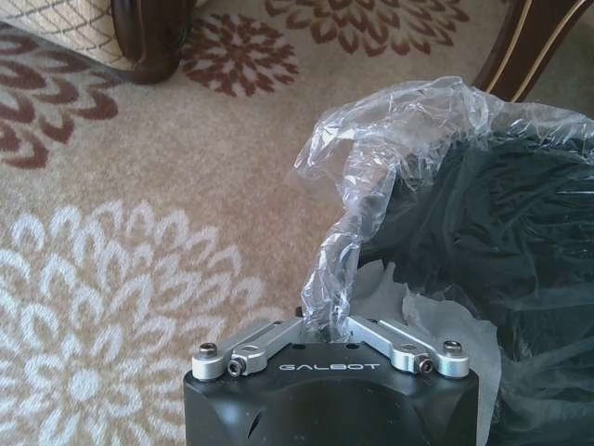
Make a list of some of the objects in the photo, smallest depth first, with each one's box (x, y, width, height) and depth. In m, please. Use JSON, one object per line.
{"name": "brown wooden chair", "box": [474, 0, 120, 101], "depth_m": 0.469}
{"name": "beige upholstered sofa", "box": [0, 0, 196, 83], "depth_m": 0.477}

